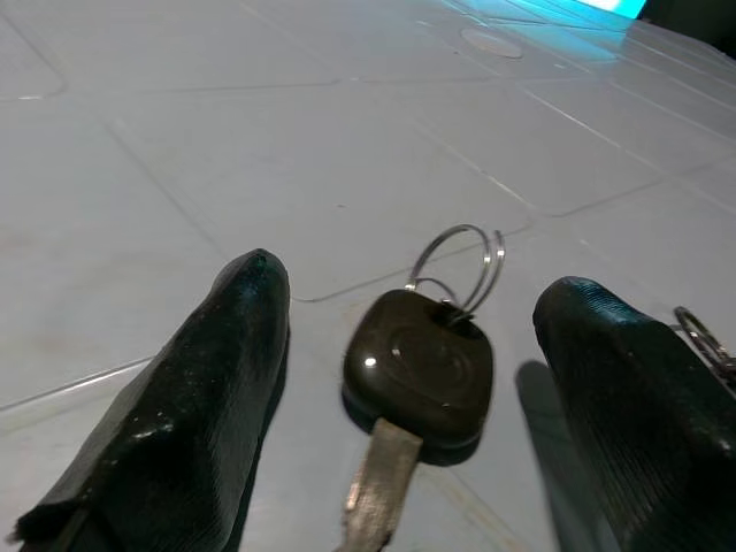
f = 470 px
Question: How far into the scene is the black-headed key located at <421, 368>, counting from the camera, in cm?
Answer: 10.5 centimetres or so.

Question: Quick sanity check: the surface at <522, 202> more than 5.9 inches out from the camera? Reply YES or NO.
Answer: YES

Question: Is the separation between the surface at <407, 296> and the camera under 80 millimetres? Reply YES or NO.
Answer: NO

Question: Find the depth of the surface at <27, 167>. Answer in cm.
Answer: About 14.7 centimetres.

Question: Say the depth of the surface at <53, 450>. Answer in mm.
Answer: The surface at <53, 450> sits about 87 millimetres away.

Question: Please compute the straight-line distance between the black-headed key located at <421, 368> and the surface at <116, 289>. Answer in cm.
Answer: They're about 7.9 centimetres apart.

